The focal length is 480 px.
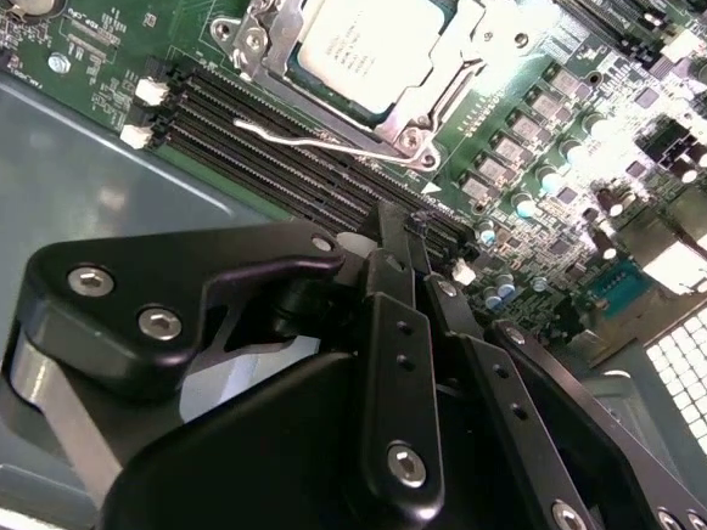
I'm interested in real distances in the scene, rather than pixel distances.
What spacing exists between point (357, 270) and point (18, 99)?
0.168m

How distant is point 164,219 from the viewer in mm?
190

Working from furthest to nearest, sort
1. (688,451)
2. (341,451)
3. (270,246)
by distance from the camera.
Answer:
(688,451) > (270,246) > (341,451)

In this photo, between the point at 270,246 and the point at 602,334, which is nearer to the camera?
the point at 270,246

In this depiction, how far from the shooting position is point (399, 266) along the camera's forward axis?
121mm

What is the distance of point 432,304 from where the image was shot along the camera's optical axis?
11.6cm

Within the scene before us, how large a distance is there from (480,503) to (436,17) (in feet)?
0.498

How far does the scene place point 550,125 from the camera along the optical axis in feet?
0.619

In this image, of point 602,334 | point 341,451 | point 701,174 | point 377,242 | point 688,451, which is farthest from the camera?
point 602,334

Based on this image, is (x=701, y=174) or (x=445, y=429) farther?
(x=701, y=174)

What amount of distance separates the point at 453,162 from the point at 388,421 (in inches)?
5.97

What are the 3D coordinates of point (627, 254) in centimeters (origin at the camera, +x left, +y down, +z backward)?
(-12.5, -0.5, -21.9)

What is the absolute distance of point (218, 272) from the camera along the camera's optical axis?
8.5 cm

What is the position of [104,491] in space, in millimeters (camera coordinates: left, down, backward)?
(33, 30, -63)

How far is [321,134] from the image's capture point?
19.7cm

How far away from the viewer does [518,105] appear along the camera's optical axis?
0.185 metres

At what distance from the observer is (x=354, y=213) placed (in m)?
0.216

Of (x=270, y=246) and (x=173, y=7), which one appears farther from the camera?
(x=173, y=7)

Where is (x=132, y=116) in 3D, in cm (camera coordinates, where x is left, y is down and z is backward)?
(8.5, -5.7, -18.3)

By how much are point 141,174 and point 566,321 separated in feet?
0.668

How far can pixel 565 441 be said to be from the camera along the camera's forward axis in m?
0.097

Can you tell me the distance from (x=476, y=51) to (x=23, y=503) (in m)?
0.183

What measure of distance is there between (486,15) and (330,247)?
4.33 inches
